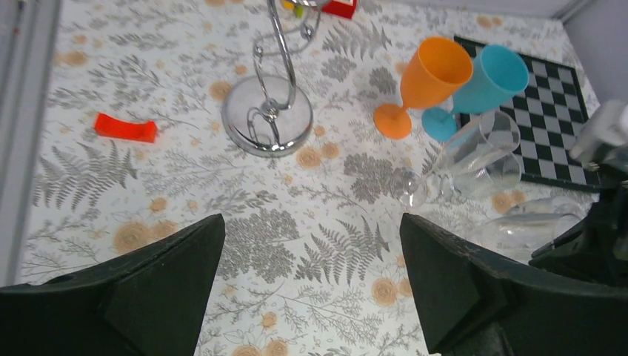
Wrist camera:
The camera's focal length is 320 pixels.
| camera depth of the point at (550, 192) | 61.6 centimetres |
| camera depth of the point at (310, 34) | 60.5 centimetres |
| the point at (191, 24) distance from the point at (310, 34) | 21.5 centimetres |
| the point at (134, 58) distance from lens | 51.2 centimetres |
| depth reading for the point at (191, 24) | 55.7 centimetres |
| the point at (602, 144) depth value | 18.3 centimetres |
